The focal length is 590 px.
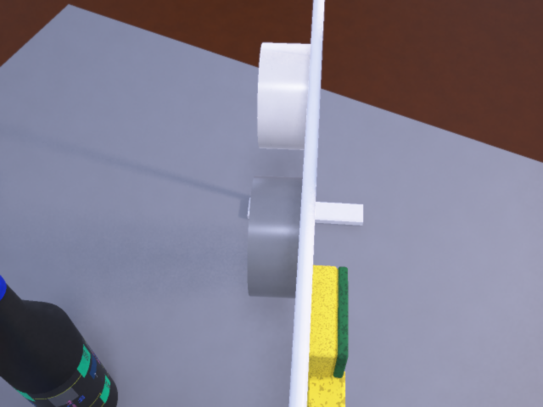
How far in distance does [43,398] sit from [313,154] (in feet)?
1.181

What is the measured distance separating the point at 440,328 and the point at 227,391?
10.72 inches

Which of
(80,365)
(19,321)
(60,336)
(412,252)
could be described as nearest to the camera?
(19,321)

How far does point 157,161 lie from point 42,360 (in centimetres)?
43.1

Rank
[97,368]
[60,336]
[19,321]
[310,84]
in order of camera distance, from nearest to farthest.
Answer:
[310,84] < [19,321] < [60,336] < [97,368]

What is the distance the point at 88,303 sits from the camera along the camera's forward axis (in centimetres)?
76.4

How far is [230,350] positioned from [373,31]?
1830mm

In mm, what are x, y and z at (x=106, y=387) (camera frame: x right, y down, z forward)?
(-179, 201, 647)

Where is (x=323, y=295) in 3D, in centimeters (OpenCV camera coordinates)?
(3.1, 5.5, 35.7)

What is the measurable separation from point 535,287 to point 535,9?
6.376 feet

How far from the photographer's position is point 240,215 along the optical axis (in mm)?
838

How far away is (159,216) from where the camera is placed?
839mm

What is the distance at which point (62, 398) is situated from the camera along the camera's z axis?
0.571 metres

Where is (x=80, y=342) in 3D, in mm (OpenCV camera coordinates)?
(-181, 132, 564)

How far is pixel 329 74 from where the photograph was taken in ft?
7.080

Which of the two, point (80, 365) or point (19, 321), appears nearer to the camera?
point (19, 321)

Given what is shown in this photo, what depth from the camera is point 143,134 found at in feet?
3.044

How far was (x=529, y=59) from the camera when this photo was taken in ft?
7.183

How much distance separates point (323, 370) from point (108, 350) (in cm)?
44.5

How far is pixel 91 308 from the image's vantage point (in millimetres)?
760

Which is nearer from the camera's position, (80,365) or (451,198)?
(80,365)

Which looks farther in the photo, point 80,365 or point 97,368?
point 97,368

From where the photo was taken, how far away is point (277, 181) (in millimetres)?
521
